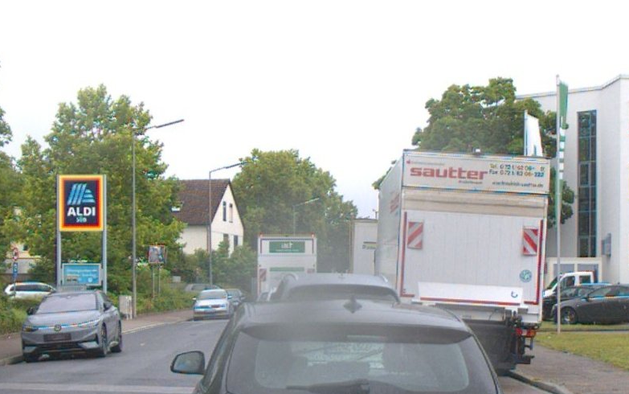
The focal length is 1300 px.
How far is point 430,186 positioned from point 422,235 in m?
0.81

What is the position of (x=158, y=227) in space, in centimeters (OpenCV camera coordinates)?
(-867, 167, 7214)

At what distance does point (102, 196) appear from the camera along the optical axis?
59170 millimetres

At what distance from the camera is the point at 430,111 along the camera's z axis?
260 ft

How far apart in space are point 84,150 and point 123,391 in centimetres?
5110

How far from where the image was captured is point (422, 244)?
878 inches

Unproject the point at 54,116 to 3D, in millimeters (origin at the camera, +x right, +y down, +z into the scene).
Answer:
(-13996, -4125, 70070)

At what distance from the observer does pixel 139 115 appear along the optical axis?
7120 cm

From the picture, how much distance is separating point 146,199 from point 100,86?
251 inches

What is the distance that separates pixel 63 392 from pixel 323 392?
1371 cm

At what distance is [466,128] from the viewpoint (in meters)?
77.1

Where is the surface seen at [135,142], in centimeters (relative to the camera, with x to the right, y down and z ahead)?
(-961, -275, 6961)

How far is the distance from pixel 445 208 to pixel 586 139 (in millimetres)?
59287

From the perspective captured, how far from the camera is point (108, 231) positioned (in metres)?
68.5

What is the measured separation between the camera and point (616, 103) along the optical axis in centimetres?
7596

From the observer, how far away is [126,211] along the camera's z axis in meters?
69.8

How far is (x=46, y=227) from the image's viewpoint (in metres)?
68.3
